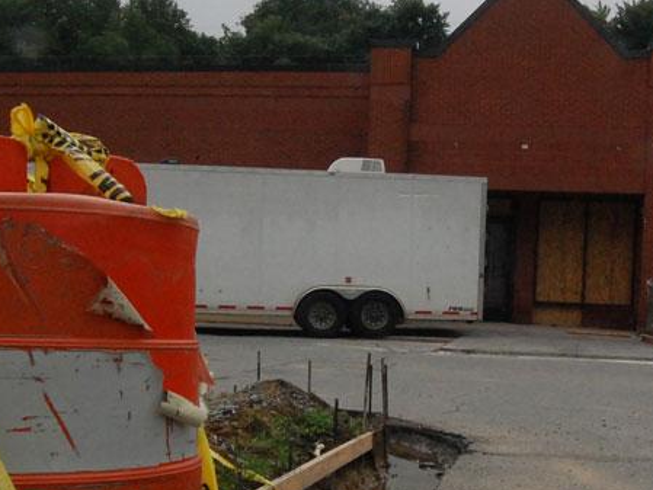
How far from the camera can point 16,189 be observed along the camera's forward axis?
124 inches

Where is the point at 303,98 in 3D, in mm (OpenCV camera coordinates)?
(-572, -3671, 30450)

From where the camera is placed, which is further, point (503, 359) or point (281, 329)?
point (281, 329)

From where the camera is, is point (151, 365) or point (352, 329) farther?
point (352, 329)

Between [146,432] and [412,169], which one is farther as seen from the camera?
[412,169]

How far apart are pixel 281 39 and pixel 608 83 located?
160ft

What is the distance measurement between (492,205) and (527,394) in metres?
16.7

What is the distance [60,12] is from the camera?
76141 mm

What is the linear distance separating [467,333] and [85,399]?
23262 millimetres

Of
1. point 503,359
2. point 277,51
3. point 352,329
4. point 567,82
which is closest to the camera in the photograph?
point 503,359

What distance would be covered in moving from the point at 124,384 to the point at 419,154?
2672 cm

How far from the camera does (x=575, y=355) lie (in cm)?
2024

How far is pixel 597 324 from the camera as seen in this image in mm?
29671

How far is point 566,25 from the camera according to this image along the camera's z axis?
28546 millimetres

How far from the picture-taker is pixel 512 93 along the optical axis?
28.7 meters

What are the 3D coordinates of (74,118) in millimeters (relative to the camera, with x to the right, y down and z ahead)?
(-6583, -3298, 32066)

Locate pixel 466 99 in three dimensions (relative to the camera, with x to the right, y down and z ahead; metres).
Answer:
(3.36, -3.48, 28.94)

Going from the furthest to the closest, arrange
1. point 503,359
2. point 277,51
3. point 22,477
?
1. point 277,51
2. point 503,359
3. point 22,477

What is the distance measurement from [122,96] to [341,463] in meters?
24.0

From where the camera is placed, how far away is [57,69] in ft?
105

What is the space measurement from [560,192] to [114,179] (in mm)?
26202

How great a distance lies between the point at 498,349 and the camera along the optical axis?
21.0m

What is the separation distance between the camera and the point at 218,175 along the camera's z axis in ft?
78.9
